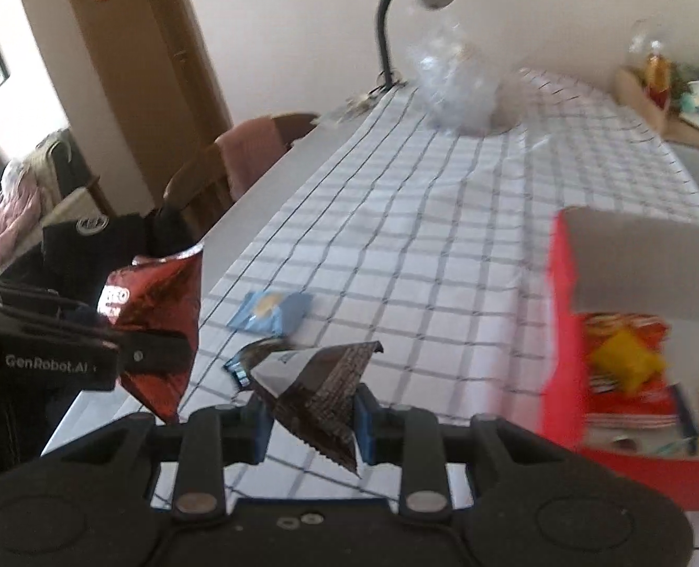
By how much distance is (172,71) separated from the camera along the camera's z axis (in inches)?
85.71

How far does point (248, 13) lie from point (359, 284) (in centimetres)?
107.7

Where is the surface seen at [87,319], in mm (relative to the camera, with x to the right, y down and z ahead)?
(-151, 20, 188)

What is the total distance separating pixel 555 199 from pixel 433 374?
0.335m

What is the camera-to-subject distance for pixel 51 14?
1205mm

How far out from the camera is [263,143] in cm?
90.3

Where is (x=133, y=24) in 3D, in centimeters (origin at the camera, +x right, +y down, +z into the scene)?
(-130.3, -166.5, 176.6)

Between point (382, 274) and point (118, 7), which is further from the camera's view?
point (118, 7)

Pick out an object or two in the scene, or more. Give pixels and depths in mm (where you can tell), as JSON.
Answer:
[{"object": "dark crumpled foil pack", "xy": [315, 387], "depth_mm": 121}, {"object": "red cardboard box", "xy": [563, 319], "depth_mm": 250}, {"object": "small blue pack", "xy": [269, 313], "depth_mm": 398}, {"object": "clear crinkled plastic bag", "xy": [458, 89]}, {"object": "orange-yellow bag", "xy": [625, 356], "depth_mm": 244}]

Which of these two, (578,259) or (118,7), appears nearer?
(578,259)

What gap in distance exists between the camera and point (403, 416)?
95 mm

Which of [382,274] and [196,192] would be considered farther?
[196,192]

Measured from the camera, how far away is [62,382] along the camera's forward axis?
10.9 centimetres

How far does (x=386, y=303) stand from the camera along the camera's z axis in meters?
0.405

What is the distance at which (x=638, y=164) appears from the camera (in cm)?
54.1

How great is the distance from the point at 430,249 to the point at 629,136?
1.924 feet

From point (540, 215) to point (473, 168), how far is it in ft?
0.521

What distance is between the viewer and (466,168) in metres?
0.595
